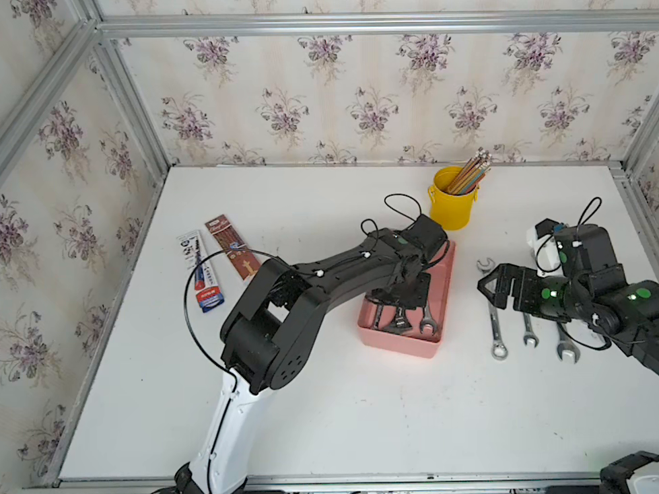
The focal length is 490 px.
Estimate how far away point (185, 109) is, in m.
1.134
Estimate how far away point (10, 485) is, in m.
0.757
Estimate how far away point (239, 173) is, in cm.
124.4
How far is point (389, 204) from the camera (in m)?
0.971
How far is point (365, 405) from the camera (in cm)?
86.3
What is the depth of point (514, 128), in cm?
120.1
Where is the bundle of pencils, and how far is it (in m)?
(476, 165), 1.010 m
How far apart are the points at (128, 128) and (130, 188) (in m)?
0.135
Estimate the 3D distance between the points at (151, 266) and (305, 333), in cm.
65.0
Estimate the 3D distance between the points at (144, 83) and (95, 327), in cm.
52.2
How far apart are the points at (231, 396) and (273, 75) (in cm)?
72.9
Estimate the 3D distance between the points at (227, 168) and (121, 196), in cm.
25.2
